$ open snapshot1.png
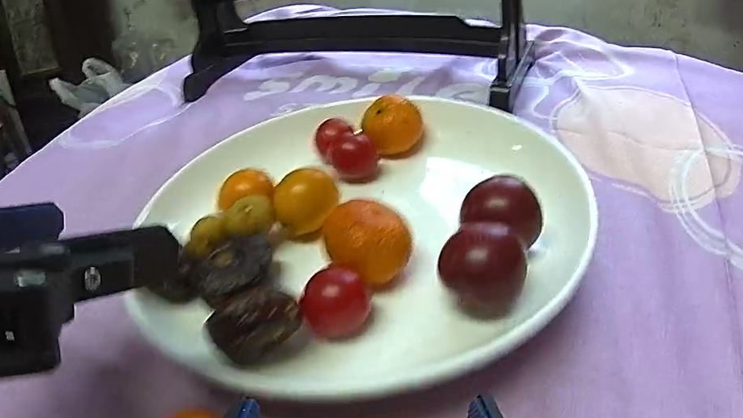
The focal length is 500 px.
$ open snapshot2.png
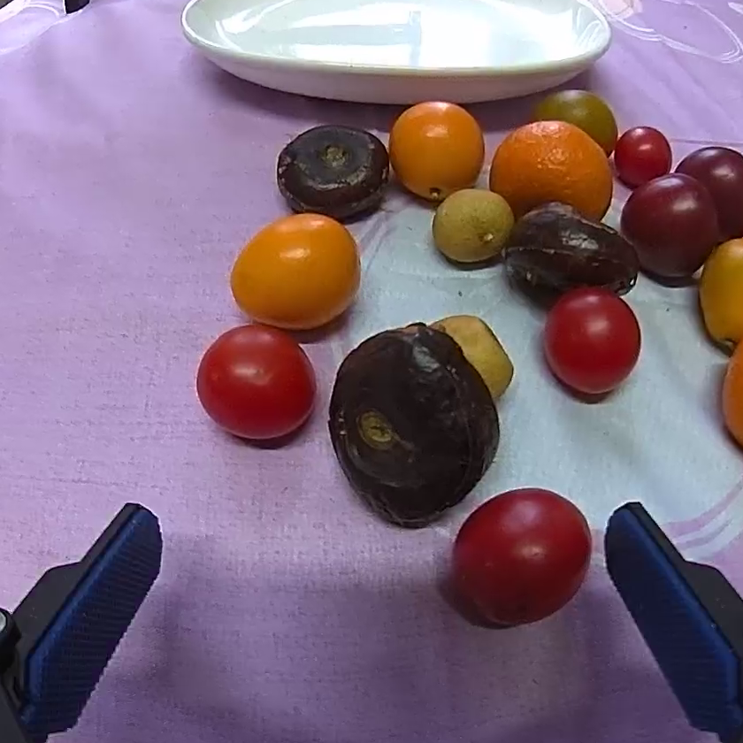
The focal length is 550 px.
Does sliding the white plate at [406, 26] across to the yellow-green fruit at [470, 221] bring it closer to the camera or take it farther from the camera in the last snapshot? closer
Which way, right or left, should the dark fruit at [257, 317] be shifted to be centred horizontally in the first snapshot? right
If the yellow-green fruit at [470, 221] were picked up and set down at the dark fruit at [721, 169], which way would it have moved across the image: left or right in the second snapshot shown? right
